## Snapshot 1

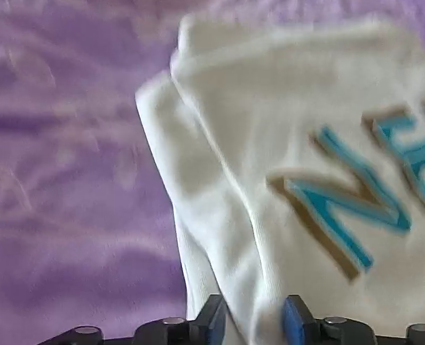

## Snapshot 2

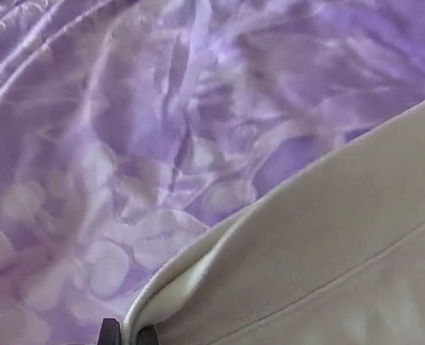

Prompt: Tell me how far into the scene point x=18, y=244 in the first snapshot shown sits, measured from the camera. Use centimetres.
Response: 19.1 centimeters

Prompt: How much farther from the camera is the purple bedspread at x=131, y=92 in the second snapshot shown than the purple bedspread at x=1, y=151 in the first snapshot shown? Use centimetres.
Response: 6.8 centimeters

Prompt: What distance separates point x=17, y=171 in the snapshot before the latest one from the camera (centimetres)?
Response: 22.0 centimeters

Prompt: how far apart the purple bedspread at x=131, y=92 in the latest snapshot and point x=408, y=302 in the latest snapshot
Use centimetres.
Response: 22.3 centimeters

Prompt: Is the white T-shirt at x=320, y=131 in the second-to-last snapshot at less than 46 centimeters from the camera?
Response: Yes

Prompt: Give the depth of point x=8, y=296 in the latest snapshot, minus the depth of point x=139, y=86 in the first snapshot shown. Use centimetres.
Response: -8.5 centimeters

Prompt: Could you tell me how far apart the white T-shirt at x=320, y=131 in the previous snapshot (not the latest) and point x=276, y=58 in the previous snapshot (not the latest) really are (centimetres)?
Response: 6.5 centimeters

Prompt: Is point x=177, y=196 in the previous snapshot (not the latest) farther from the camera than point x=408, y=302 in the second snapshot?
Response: Yes

